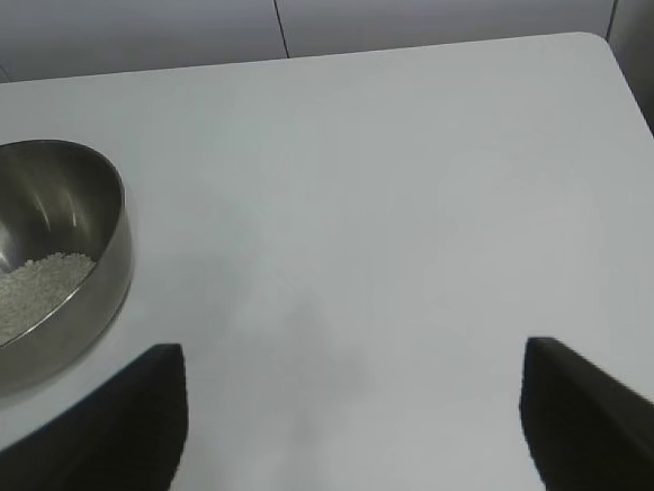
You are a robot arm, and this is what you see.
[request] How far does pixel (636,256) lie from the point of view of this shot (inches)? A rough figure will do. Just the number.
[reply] 16
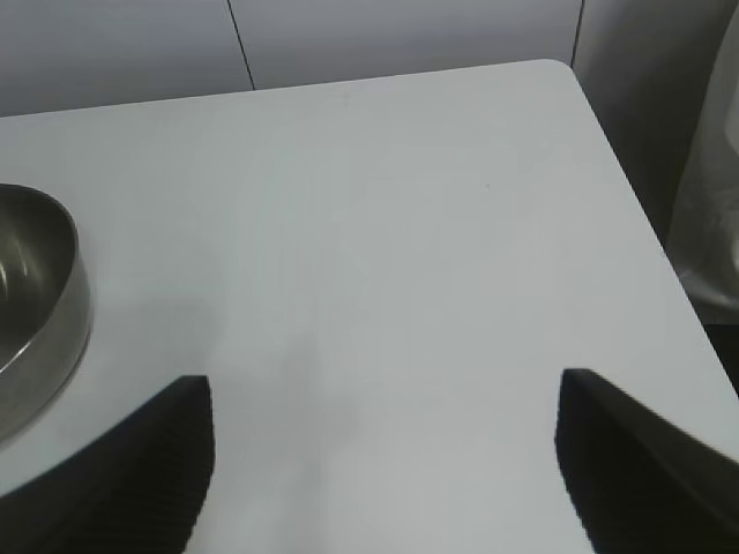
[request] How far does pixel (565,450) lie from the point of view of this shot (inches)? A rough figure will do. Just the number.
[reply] 5
